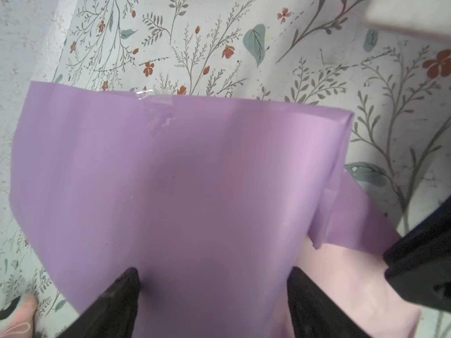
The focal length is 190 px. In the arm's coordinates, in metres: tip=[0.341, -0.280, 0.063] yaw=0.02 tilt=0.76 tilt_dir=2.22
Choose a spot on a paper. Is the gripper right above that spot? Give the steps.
Paper: pixel (183, 177)
Going straight down, the gripper lands at: (214, 279)
Offset right in the image: about -0.005 m
Offset up in the image: about 0.046 m
Image right, in the arm's axes = (cos(yaw), sin(yaw)) = (cos(0.02), sin(0.02)) = (1.000, 0.020)
Image up, in the arm's axes = (-sin(yaw), cos(yaw)) = (-0.020, 1.000)
Move = offset right * image right + offset up * image up = -0.005 * (1.000, 0.020) + 0.046 * (-0.020, 1.000) = (-0.006, 0.046) m
Goal = tip + move = (0.341, -0.280) + (-0.006, 0.046) = (0.335, -0.234) m
Length of the move = sqrt((-0.006)^2 + 0.046^2) = 0.046 m
Lined up (within 0.02 m)? 0.046 >= 0.02, so no
